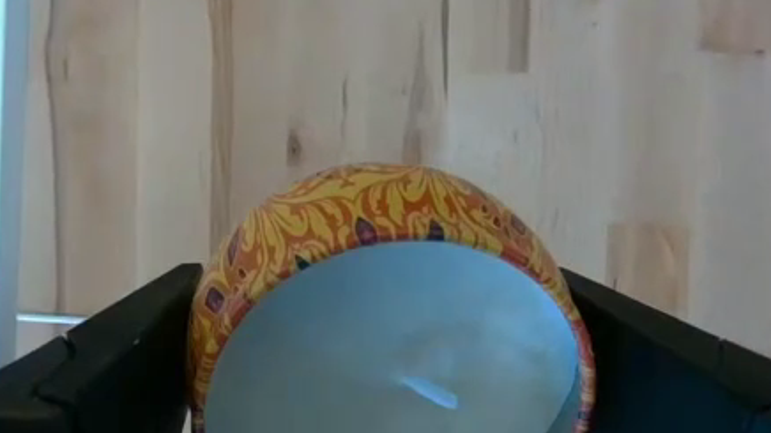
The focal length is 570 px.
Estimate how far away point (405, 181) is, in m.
0.085
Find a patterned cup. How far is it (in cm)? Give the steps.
Pixel: (393, 372)
Edges: (191, 334), (586, 334)
Size in pixels = 586 − 191 = 395 px
Actual size ≈ 5.8 cm
Distance from the camera = focal length × actual size ÷ size in pixels = 570 × 5.8 ÷ 395 = 8.4 cm
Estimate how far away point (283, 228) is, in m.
0.083
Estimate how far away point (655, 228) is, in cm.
32.0
